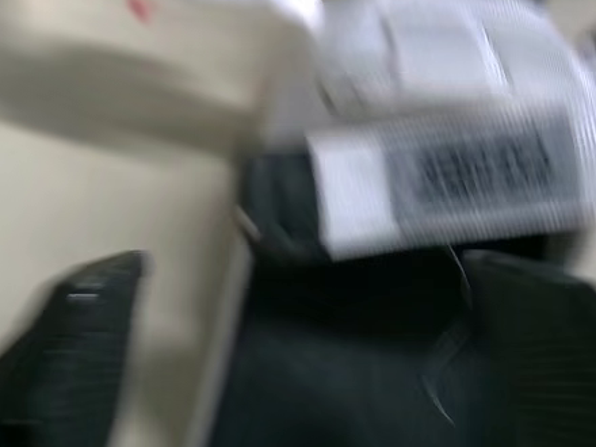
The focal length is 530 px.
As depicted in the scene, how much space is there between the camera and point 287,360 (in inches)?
5.37

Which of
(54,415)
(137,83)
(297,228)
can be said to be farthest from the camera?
(137,83)

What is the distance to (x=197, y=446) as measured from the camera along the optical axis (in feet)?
0.403

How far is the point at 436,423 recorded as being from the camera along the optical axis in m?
0.136

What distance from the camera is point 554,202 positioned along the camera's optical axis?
10.7cm

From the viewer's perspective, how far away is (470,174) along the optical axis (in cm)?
10.9

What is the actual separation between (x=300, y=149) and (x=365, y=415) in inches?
2.78

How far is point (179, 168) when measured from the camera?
18.1 centimetres

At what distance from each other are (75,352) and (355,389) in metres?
0.087

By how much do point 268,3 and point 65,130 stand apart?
0.274ft

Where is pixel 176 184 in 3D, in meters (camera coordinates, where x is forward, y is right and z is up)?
(0.177, -0.041, 0.013)

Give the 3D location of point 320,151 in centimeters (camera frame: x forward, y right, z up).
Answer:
(10.7, 0.4, 1.5)

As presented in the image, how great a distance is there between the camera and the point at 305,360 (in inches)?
5.41

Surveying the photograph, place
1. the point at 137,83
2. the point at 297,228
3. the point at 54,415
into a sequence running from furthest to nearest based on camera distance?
the point at 137,83
the point at 297,228
the point at 54,415

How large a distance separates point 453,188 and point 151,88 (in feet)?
0.430

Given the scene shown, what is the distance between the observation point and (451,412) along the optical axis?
13.7 cm

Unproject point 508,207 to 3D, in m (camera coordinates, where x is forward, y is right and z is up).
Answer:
(0.108, 0.042, 0.003)

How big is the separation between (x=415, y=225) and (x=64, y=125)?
0.130m

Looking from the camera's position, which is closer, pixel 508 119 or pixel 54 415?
pixel 54 415

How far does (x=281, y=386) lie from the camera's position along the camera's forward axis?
0.133 meters

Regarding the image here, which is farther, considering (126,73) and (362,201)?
(126,73)

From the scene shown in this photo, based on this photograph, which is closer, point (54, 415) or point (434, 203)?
point (54, 415)

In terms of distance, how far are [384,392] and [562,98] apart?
8.1cm
